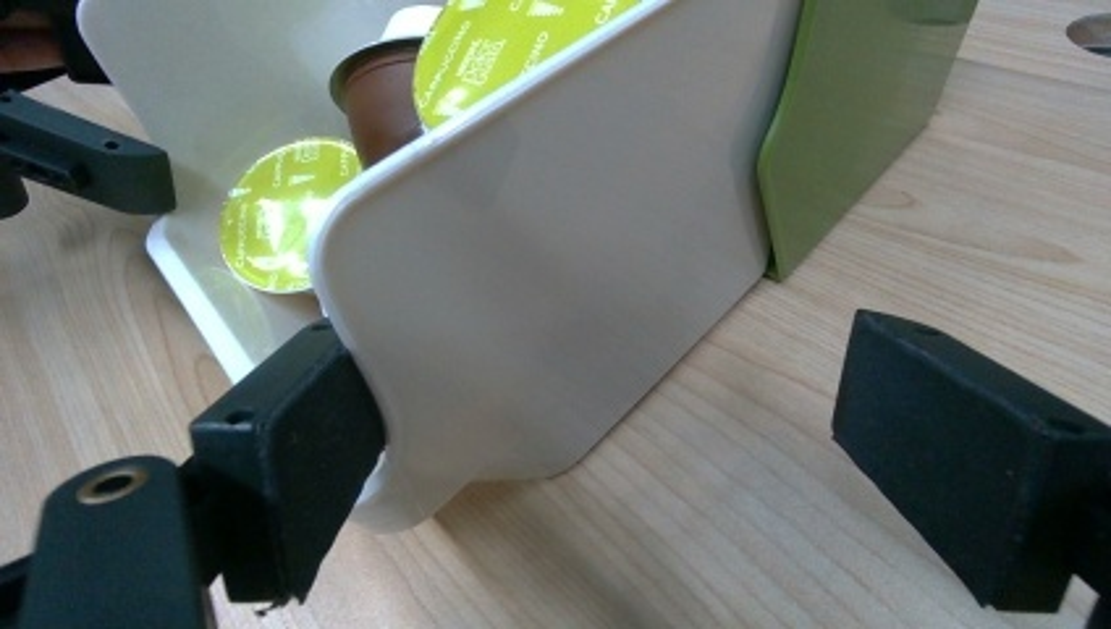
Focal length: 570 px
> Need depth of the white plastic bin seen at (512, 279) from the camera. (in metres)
0.100 meters.
